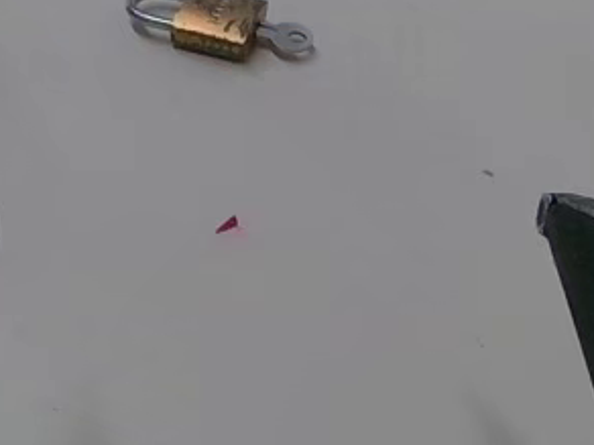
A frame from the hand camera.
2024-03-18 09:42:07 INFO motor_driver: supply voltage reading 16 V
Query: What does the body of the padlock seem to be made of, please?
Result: The padlock's body seems to be made of brass.
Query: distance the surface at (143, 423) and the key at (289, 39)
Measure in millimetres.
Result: around 125 mm
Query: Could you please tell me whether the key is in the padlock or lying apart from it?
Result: In the padlock
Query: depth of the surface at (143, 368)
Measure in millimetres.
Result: around 164 mm
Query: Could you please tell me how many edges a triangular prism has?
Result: Nine edges
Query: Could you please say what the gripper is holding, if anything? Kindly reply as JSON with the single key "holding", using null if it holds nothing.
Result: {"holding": null}
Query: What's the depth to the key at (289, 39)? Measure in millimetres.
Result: around 236 mm
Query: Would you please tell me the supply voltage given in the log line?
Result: The supply voltage reading is 16 V.
